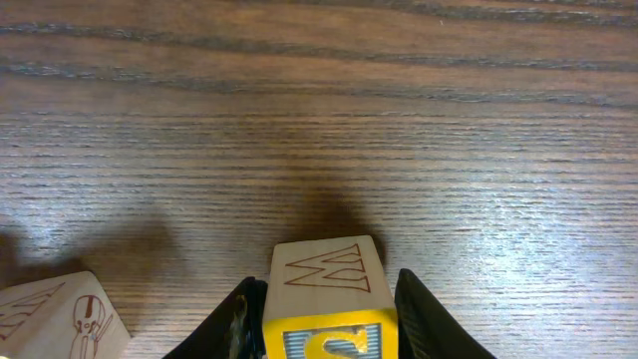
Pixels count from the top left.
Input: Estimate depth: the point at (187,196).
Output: approx. 9.3 cm
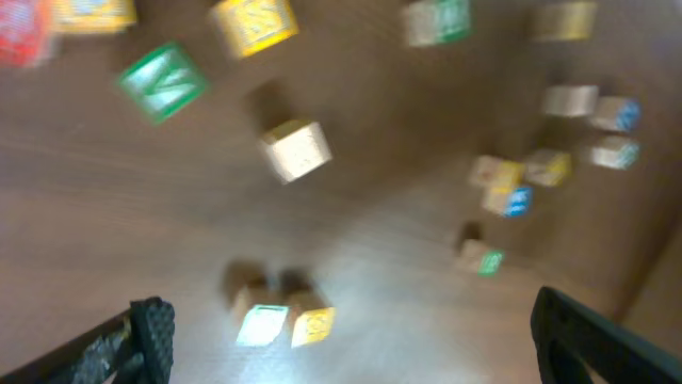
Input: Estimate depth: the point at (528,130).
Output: approx. 39.4 cm
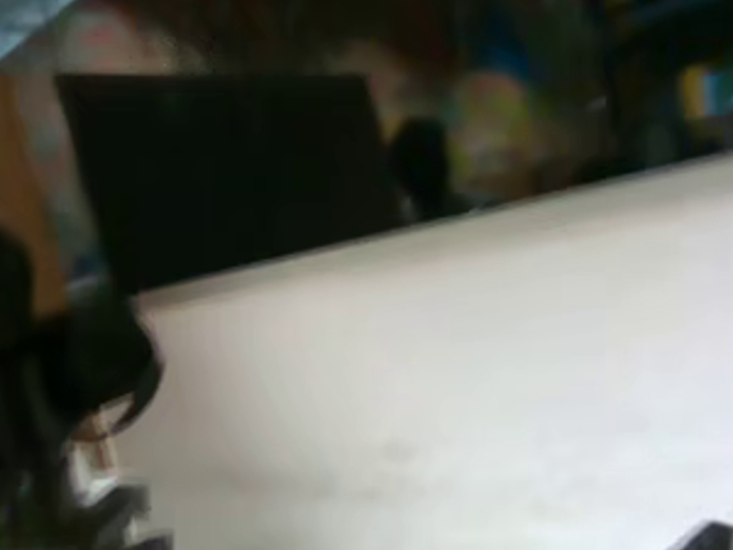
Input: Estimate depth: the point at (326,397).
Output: approx. 87.4 cm
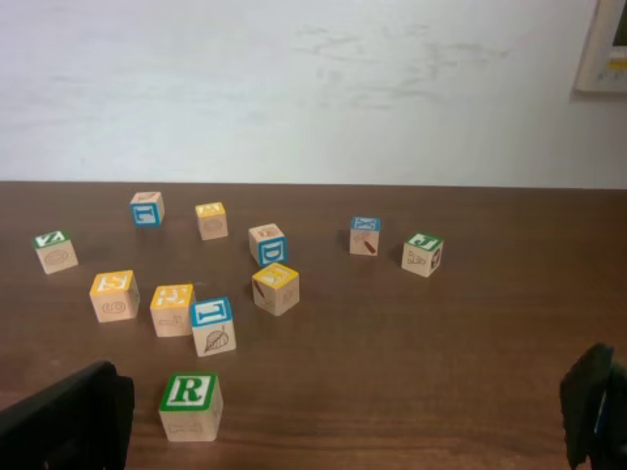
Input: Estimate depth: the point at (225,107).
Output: approx. 57.9 cm
